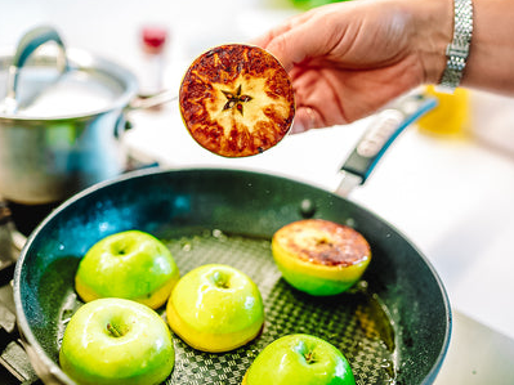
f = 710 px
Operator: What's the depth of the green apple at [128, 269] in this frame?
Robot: 46 centimetres
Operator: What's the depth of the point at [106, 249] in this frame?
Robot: 47 centimetres
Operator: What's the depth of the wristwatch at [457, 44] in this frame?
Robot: 52 centimetres
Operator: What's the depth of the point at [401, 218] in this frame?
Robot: 61 centimetres
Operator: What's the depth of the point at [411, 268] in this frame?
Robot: 49 centimetres
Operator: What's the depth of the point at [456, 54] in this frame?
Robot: 53 centimetres
